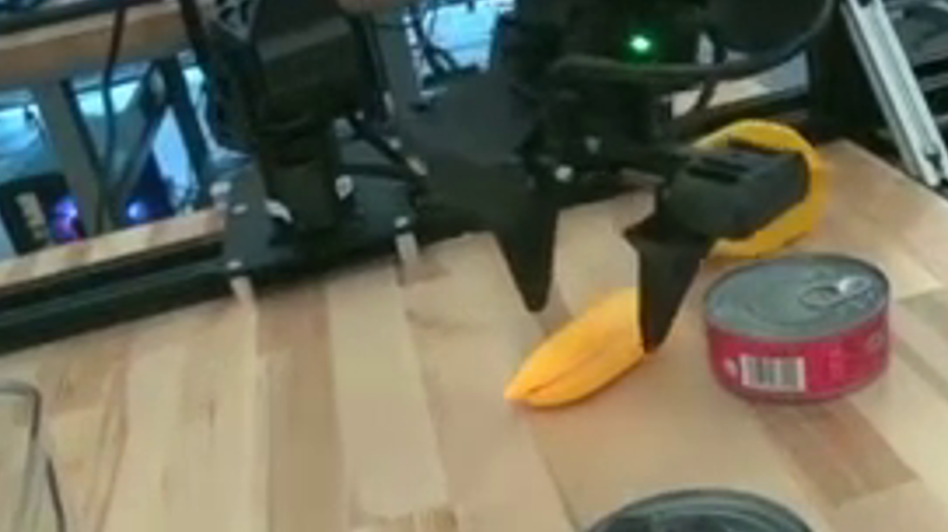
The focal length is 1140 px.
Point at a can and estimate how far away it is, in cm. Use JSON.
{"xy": [795, 306], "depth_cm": 50.7}
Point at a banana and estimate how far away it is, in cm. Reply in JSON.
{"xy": [585, 355], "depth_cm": 52.7}
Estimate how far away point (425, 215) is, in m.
0.737
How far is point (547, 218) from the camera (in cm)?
52.3
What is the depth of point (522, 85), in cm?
43.2
